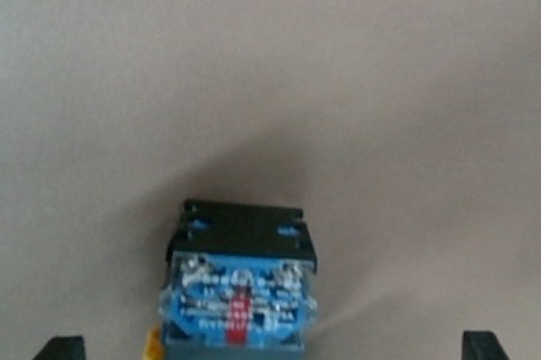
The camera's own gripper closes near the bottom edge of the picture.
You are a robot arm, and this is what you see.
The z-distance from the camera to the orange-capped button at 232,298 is 151 mm.
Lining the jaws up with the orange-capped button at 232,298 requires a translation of 10 mm to the left and 18 mm up.
